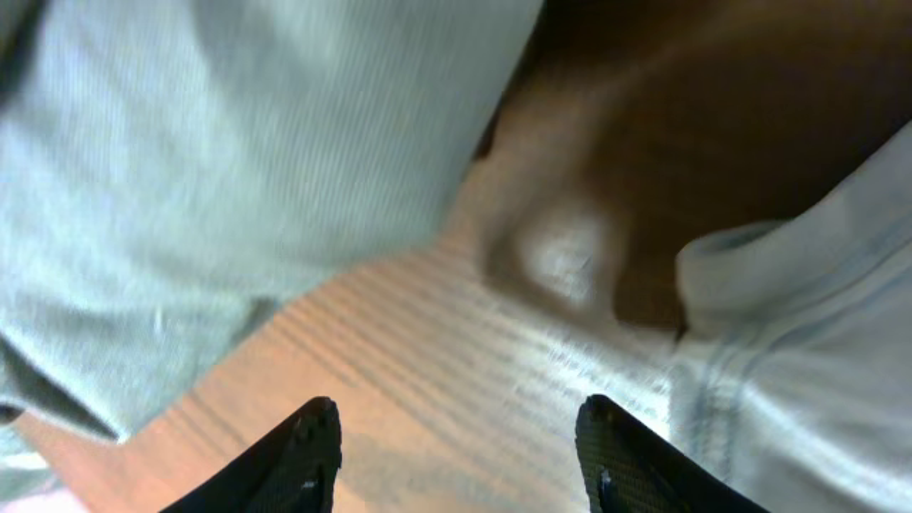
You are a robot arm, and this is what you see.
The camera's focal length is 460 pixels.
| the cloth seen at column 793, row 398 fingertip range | 0.071 m |
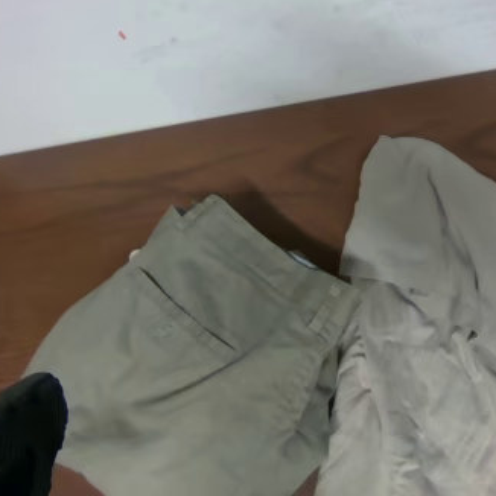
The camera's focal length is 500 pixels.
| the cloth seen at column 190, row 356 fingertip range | 0.352 m |
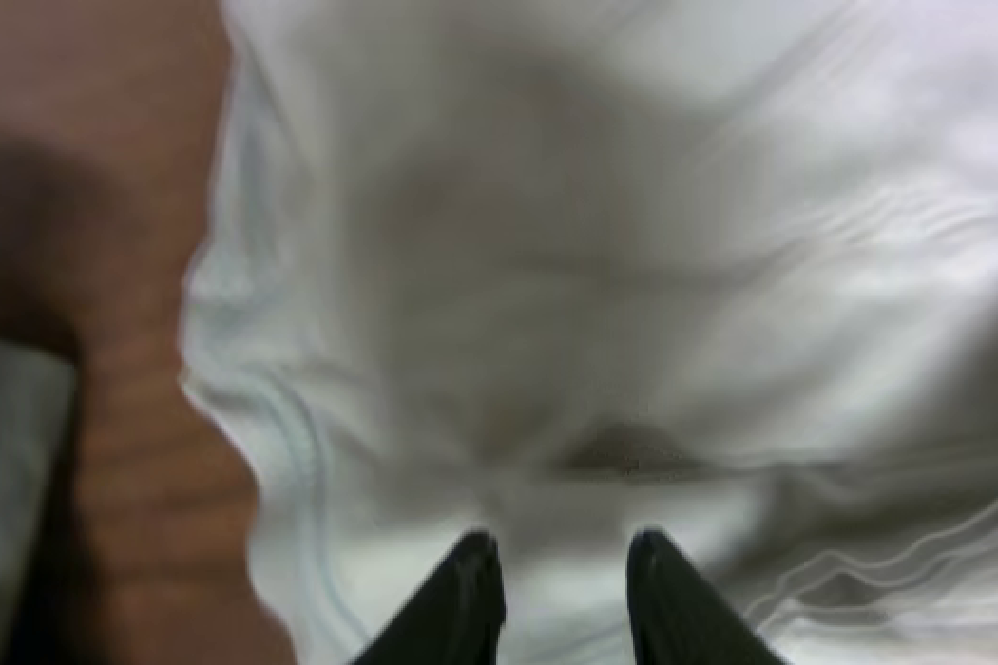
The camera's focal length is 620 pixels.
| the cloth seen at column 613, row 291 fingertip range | 0.071 m |
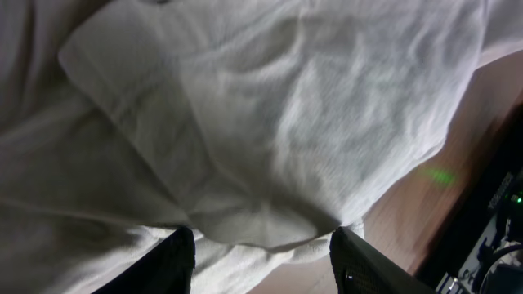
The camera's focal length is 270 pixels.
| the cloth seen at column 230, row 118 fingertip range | 0.060 m |
